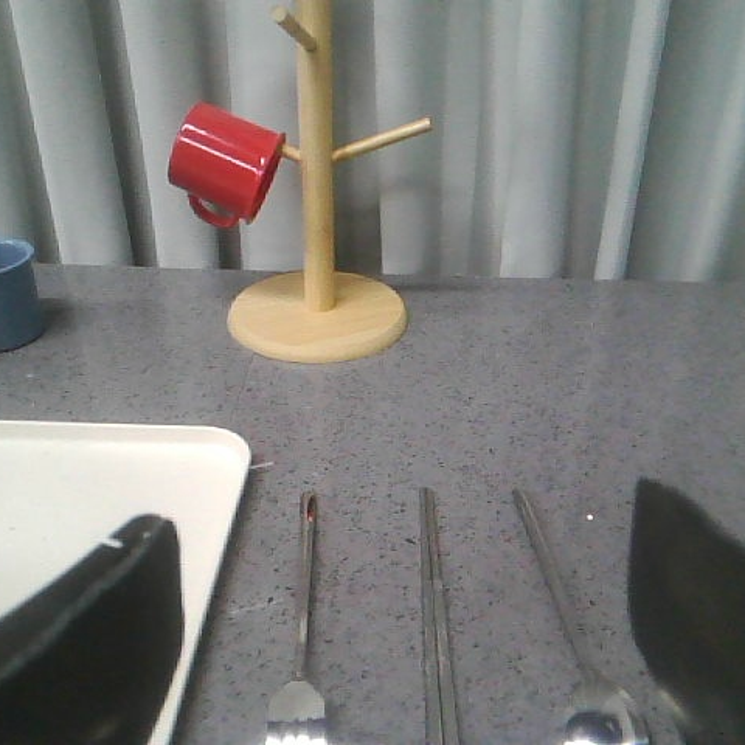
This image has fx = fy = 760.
The slim shiny utensil handle at (309, 500) - right of the hand or not?
no

The spoon at (602, 714) - right of the hand or not?
yes

camera view, up or down, to get the fingers pointed at the spoon at (602, 714)
down

